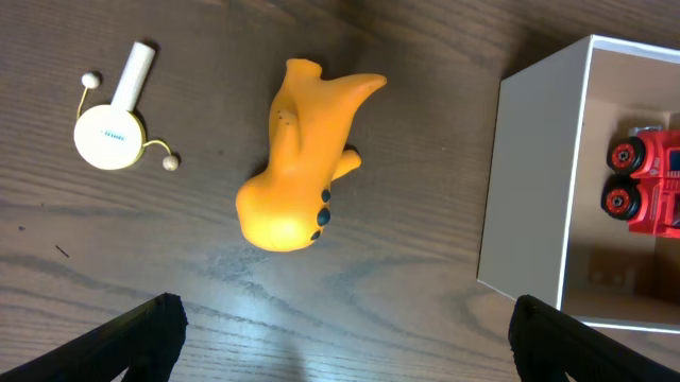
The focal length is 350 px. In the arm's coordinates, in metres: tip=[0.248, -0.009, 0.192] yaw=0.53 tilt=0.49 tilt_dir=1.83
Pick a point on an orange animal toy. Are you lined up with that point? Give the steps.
Orange animal toy: at (284, 196)
Spot straight below the gripper: (310, 241)
Offset right in the picture: about -0.019 m
Offset up in the picture: about 0.032 m
Picture right, in the arm's axes = (cos(yaw), sin(yaw)) = (cos(0.53), sin(0.53)) = (0.863, 0.506)
Picture up, in the arm's axes = (-sin(yaw), cos(yaw)) = (-0.506, 0.863)
Move = offset right * picture right + offset up * picture up = -0.019 * (0.863, 0.506) + 0.032 * (-0.506, 0.863) = (-0.033, 0.018) m
New position = tip + move = (0.248, -0.009) + (-0.033, 0.018) = (0.215, 0.009) m
Length of the move = sqrt((-0.033)^2 + 0.018^2) = 0.038 m
Lined up (within 0.02 m)? 0.038 >= 0.02, so no
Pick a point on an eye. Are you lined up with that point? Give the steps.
Eye: at (324, 213)
Spot straight below the gripper: (310, 241)
Offset right in the picture: about 0.009 m
Offset up in the picture: about 0.020 m
Picture right, in the arm's axes = (cos(yaw), sin(yaw)) = (cos(0.53), sin(0.53)) = (0.863, 0.506)
Picture up, in the arm's axes = (-sin(yaw), cos(yaw)) = (-0.506, 0.863)
Move = offset right * picture right + offset up * picture up = 0.009 * (0.863, 0.506) + 0.020 * (-0.506, 0.863) = (-0.002, 0.022) m
New position = tip + move = (0.248, -0.009) + (-0.002, 0.022) = (0.246, 0.013) m
Length of the move = sqrt((-0.002)^2 + 0.022^2) = 0.022 m
Lined up (within 0.02 m)? 0.022 >= 0.02, so no
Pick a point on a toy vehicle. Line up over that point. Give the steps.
Toy vehicle: at (641, 195)
Spot straight below the gripper: (310, 241)
Offset right in the picture: about 0.287 m
Offset up in the picture: about 0.035 m
Picture right, in the arm's axes = (cos(yaw), sin(yaw)) = (cos(0.53), sin(0.53)) = (0.863, 0.506)
Picture up, in the arm's axes = (-sin(yaw), cos(yaw)) = (-0.506, 0.863)
Move = offset right * picture right + offset up * picture up = 0.287 * (0.863, 0.506) + 0.035 * (-0.506, 0.863) = (0.230, 0.175) m
New position = tip + move = (0.248, -0.009) + (0.230, 0.175) = (0.478, 0.166) m
Length of the move = sqrt(0.230^2 + 0.175^2) = 0.289 m
Lined up before moving (within 0.02 m)? 0.289 >= 0.02, so no
